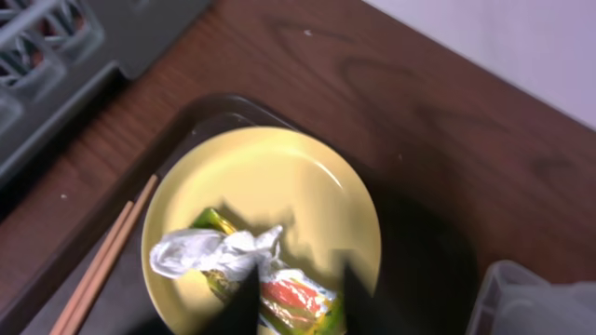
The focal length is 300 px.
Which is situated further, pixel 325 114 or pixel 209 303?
pixel 325 114

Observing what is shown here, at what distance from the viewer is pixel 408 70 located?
34.3 cm

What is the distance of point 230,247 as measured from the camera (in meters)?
0.222

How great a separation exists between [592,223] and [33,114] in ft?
1.674

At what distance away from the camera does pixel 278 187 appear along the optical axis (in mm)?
269

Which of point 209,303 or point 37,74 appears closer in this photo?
point 209,303

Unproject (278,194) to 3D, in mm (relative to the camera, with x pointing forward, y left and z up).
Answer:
(267, 14, -25)

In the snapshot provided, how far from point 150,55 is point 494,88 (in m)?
0.381

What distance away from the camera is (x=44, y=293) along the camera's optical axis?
21.9cm

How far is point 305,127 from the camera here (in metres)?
0.299

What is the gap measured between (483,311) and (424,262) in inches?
2.32

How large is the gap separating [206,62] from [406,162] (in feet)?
0.747

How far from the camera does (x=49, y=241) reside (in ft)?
0.765

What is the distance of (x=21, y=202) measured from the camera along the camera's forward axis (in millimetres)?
240

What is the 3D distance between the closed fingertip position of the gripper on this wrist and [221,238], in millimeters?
142

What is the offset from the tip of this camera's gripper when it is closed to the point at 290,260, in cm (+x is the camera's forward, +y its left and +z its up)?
(15.4, 0.4, -4.3)

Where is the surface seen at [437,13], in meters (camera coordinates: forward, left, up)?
(0.339, -0.161, 0.173)

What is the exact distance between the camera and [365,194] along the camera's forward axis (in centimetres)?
26.2

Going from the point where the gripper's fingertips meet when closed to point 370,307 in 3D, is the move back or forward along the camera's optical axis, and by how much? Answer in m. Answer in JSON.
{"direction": "back", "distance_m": 0.022}

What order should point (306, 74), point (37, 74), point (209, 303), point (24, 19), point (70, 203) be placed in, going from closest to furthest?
point (209, 303), point (24, 19), point (37, 74), point (70, 203), point (306, 74)

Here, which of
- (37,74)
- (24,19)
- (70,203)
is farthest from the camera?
(70,203)

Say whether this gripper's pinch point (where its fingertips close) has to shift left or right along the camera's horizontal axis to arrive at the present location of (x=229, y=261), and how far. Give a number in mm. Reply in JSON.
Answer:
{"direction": "left", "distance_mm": 47}

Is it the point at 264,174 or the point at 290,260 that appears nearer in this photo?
the point at 290,260

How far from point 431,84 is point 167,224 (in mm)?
309

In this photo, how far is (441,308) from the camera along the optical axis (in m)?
0.256

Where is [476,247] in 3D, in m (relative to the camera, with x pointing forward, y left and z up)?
(0.279, -0.169, -0.075)

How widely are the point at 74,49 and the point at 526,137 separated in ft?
1.444
